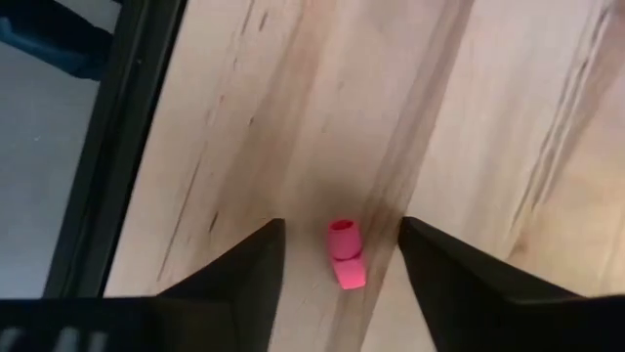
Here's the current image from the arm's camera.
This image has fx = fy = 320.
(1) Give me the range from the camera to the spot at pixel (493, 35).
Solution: Roughly 98 mm
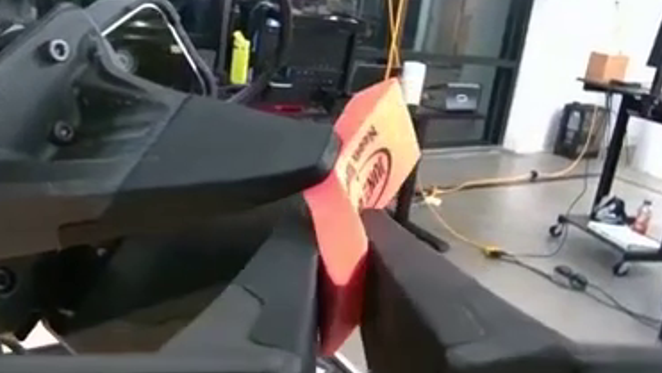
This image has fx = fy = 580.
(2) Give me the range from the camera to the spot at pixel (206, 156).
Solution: Roughly 118 mm
